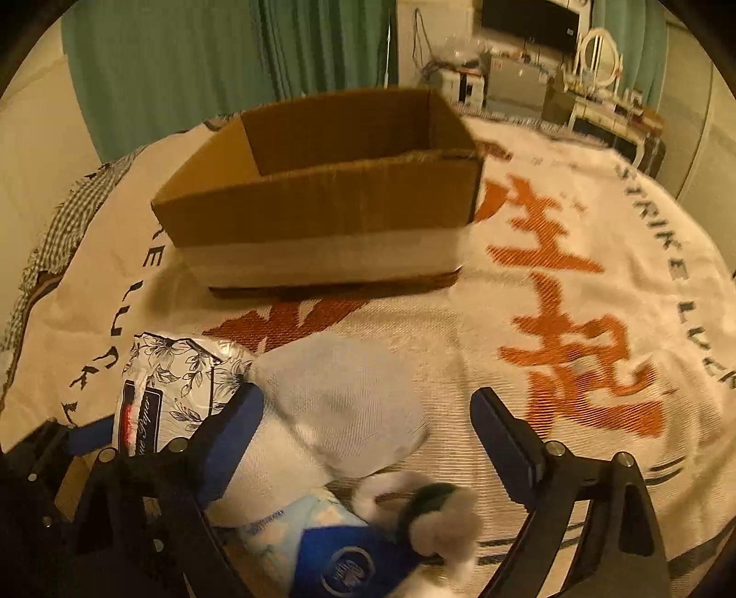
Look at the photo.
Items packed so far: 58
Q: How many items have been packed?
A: 58 items
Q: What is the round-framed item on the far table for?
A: Looking at your reflection
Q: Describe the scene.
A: An open, empty-looking cardboard box sits on a cream cover printed with orange characters and dark lettering. In front of it, between dark gripper fingers, are patterned packets, pale fabric and a fluffy item. Green curtains, a screen and a cluttered table with a mirror are in the background.
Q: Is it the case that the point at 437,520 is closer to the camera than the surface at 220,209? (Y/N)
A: Y
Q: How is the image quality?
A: Dim, warm and slightly soft
